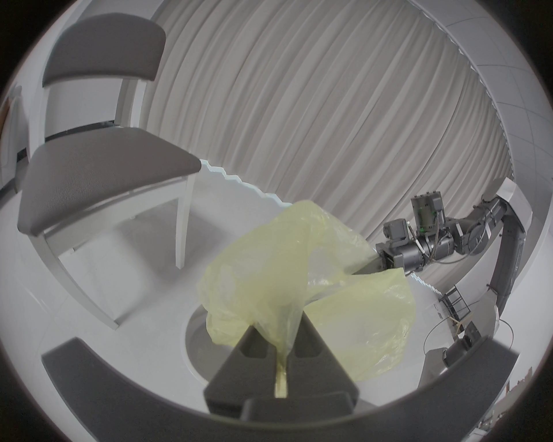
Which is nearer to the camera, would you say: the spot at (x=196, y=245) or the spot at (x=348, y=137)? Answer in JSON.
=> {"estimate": "spot at (x=196, y=245)"}
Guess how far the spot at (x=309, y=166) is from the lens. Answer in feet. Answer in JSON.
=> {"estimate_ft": 4.0}
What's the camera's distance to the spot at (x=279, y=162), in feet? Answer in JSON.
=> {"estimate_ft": 4.0}
